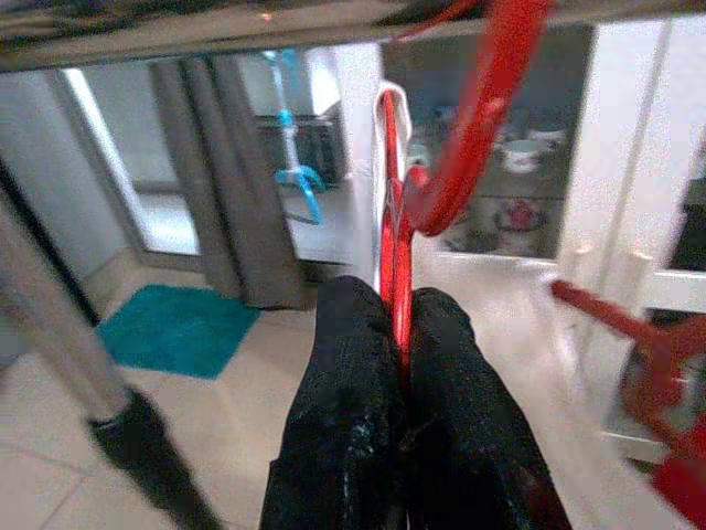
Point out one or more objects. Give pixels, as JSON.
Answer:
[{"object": "red hanger", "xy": [395, 210]}]

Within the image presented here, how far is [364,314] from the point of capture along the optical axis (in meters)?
0.078

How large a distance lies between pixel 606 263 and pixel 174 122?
873 millimetres

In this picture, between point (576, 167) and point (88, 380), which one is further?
point (576, 167)

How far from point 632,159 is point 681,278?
195 millimetres

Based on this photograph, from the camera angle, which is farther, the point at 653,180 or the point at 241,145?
the point at 241,145

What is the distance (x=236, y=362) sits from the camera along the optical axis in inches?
45.78

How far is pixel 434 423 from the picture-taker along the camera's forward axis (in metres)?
0.063

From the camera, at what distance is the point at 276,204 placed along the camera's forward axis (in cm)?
103.8

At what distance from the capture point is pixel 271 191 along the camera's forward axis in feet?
3.353

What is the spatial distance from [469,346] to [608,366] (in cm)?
76.0

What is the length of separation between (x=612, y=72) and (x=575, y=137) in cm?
7.9

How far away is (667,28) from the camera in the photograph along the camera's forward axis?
432 millimetres

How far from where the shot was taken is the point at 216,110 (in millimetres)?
925

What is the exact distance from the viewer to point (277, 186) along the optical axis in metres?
1.033

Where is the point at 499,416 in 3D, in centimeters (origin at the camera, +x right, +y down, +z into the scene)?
(2.0, 2.2, 6.2)

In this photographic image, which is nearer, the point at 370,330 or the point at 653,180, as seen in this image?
the point at 370,330

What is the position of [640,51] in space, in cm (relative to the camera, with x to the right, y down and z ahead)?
(29.0, -20.9, 44.8)
